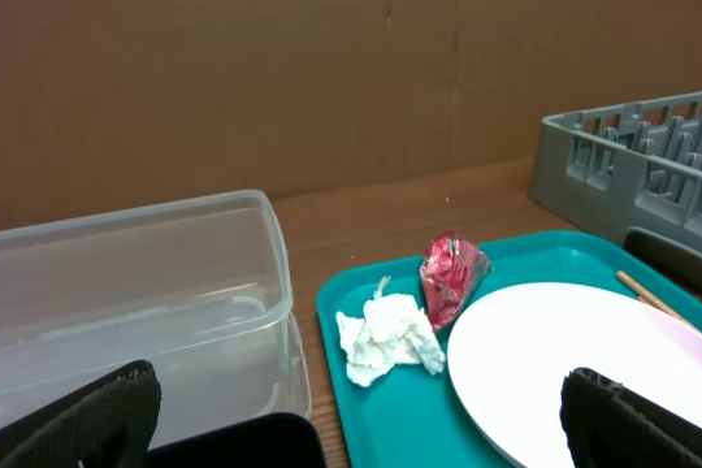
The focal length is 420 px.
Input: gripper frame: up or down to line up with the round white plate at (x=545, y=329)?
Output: Down.
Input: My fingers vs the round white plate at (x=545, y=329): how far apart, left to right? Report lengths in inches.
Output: 5.7 in to the right.
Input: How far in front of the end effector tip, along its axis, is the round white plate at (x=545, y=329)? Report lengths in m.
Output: About 0.197 m.
